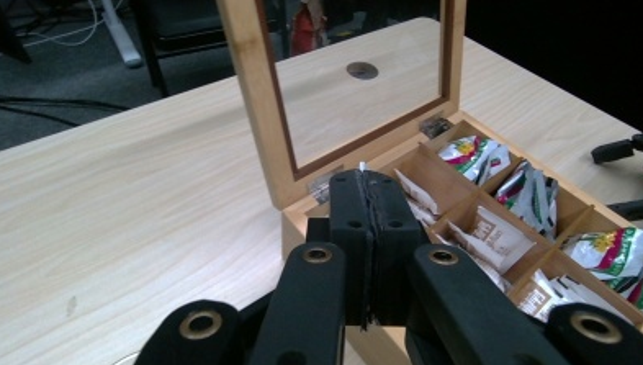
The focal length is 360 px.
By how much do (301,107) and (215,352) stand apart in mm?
223

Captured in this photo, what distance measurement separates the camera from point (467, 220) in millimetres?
305

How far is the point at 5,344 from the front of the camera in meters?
0.27

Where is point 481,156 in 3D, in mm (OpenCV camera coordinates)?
(159, -26, 347)

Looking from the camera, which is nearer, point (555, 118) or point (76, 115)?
point (555, 118)

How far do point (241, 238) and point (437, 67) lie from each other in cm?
25.1

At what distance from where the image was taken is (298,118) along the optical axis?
0.856 ft

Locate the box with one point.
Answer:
(300, 225)

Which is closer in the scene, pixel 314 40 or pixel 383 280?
pixel 383 280

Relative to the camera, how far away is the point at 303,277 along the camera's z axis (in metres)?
0.07

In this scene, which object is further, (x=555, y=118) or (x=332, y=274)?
(x=555, y=118)

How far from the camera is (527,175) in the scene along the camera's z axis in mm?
318

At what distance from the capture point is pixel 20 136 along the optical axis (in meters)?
1.31

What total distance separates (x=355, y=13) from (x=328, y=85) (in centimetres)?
5.8

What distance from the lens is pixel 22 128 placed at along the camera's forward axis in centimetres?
133.0

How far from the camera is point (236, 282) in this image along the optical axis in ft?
1.02

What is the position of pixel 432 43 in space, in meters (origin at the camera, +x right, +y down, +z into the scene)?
(0.103, -0.129, 0.327)

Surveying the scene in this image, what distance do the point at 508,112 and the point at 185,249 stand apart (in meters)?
0.46
